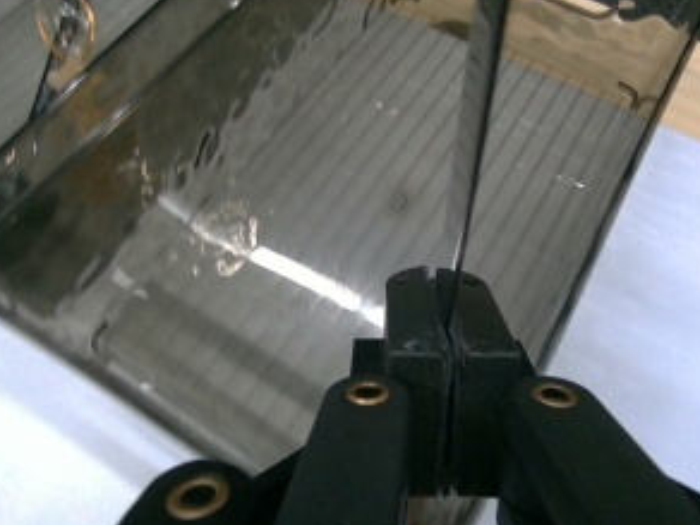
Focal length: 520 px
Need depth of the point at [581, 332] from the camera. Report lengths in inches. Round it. I'd estimate 8 in.
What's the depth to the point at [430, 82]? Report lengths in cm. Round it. It's about 27 cm away.
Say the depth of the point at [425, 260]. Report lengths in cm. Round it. I'd say 23 cm.
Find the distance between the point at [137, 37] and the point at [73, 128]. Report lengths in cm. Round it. Looks like 4 cm.
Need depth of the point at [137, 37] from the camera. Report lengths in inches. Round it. Roughly 8 in.
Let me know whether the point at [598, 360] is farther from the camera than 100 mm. yes
